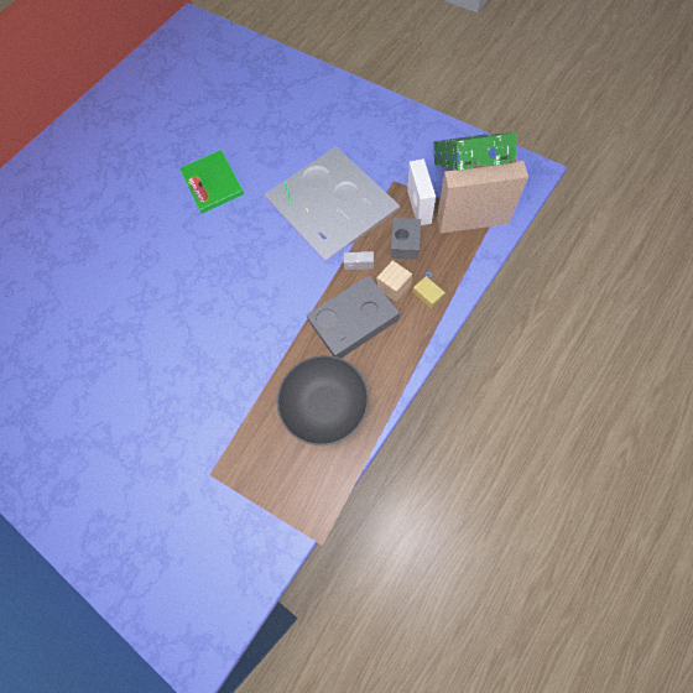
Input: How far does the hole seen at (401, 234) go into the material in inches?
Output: Approximately 1.1 in.
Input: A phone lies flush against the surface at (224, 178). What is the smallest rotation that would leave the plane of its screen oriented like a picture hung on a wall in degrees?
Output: Approximately 90 degrees.
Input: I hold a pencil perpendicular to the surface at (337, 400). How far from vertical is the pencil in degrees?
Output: Approximately 0 degrees.
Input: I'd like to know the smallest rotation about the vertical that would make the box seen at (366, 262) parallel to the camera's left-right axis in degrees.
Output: Approximately 0 degrees.
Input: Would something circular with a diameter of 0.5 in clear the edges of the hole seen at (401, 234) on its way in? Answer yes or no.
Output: Yes.
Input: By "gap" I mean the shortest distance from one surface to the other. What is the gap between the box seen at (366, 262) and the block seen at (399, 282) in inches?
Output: Approximately 1.2 in.
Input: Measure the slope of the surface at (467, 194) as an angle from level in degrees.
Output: Approximately 90 degrees.
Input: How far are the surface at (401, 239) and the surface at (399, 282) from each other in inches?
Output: Approximately 4.6 in.
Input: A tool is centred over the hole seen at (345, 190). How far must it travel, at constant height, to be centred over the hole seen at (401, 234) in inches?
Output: Approximately 6.1 in.
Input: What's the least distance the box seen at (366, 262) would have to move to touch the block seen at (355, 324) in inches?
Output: Approximately 1.1 in.
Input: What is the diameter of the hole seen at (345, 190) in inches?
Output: Approximately 1.8 in.
